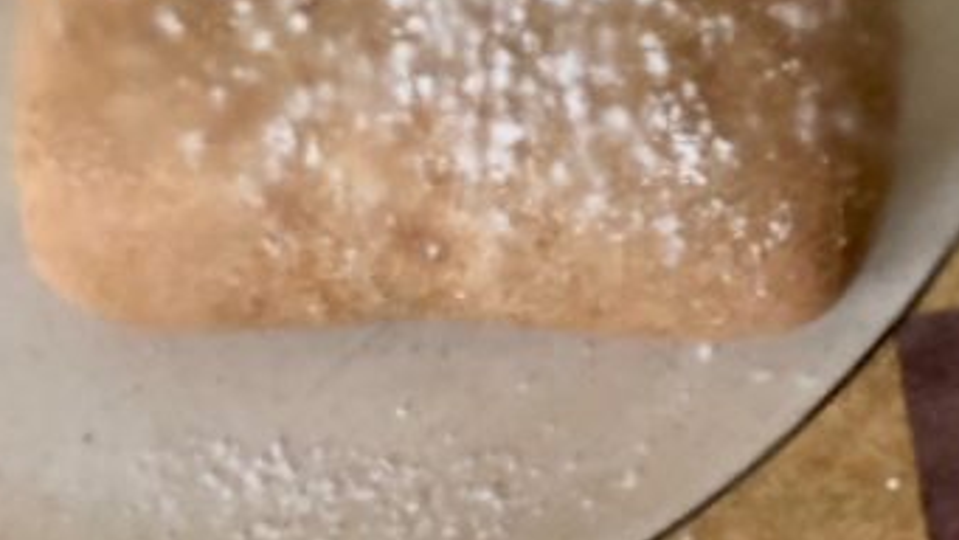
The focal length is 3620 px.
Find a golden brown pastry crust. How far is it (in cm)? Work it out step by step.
Position in the image: (451, 43)
Opposite edges: (26, 23), (890, 52)
Size in pixels = sqrt((890 - 26)^2 + (52 - 23)^2) = 864 px
Actual size ≈ 8.2 cm
Distance from the camera = focal length * actual size / size in pixels = 3620 * 8.2 / 864 = 34.4 cm
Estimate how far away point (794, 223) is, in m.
0.34
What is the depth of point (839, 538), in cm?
34.1
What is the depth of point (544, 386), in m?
0.36
